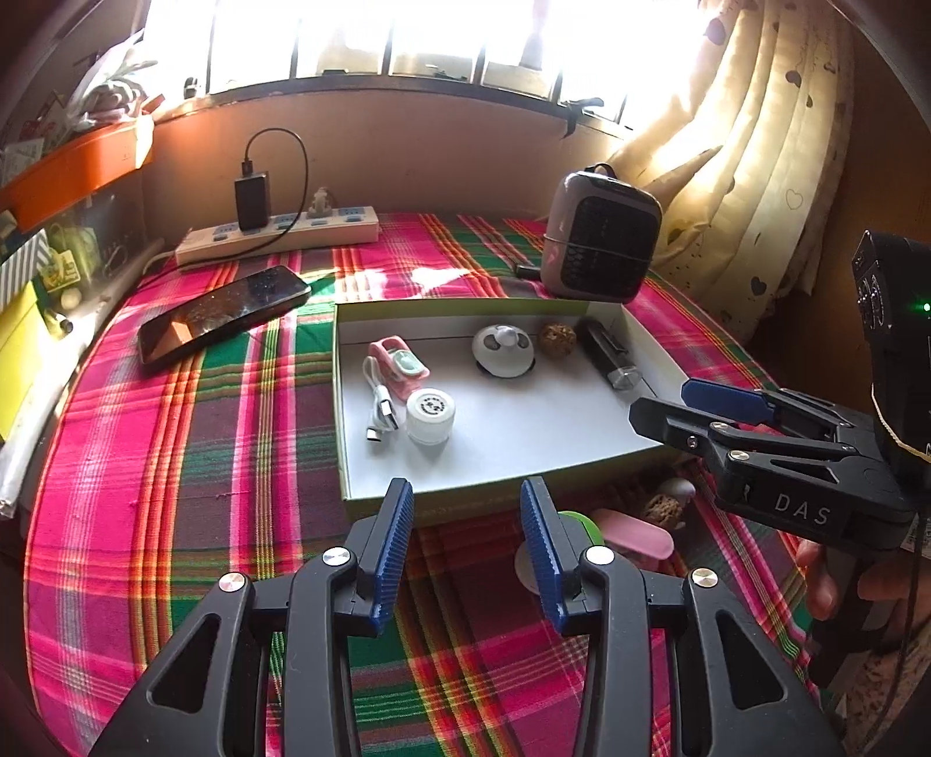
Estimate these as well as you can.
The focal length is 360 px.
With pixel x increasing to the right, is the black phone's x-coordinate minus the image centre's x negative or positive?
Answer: negative
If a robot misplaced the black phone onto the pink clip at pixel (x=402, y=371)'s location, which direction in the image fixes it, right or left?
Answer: left
